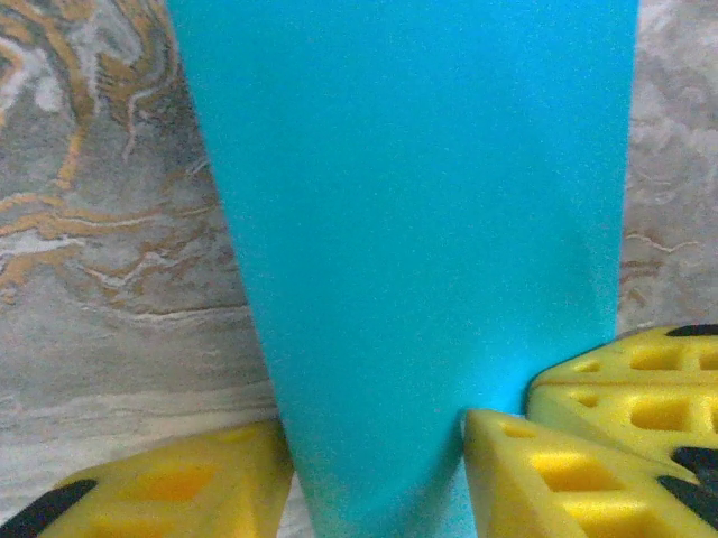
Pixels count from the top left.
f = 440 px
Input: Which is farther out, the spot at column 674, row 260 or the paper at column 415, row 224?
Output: spot at column 674, row 260
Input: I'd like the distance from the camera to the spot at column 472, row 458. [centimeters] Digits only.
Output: 8.7
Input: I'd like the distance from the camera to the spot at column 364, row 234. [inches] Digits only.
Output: 2.8
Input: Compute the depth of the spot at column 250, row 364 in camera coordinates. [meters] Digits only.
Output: 0.083
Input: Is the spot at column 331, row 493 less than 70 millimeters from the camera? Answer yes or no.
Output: No.
